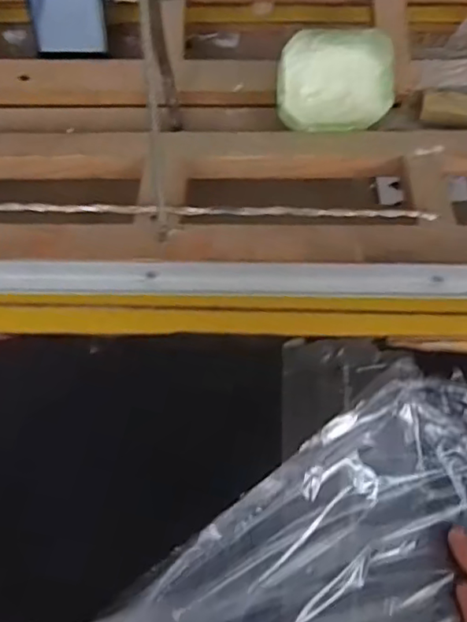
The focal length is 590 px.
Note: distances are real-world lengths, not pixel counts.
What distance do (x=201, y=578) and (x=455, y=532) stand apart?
0.172m

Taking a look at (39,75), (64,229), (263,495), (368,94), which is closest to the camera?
(263,495)

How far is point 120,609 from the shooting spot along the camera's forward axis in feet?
1.238

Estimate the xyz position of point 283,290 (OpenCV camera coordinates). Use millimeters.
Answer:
(37, -16, 422)

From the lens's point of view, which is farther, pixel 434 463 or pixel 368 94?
pixel 368 94

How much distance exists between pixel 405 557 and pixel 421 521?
0.081 ft

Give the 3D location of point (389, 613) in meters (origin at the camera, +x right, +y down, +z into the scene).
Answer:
(0.099, 0.188, 0.393)

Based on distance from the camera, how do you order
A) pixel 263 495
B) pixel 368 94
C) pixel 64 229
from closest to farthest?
pixel 263 495 → pixel 64 229 → pixel 368 94

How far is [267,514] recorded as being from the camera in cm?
39.3

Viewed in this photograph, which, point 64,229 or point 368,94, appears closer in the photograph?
point 64,229

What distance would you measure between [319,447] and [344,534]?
2.62 inches

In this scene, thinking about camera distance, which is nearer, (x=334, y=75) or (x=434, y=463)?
(x=434, y=463)

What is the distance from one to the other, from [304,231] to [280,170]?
0.373ft

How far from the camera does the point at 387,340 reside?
47.5 centimetres

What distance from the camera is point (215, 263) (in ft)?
1.386

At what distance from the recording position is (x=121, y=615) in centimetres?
37.8

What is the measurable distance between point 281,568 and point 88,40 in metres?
0.506

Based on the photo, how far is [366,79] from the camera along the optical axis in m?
0.502

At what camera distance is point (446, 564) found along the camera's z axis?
0.401 meters

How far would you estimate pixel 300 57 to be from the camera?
1.683 feet

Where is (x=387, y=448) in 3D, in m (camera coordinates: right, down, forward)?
(0.105, 0.092, 0.413)

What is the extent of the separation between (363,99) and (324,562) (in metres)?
0.367

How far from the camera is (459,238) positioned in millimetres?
438
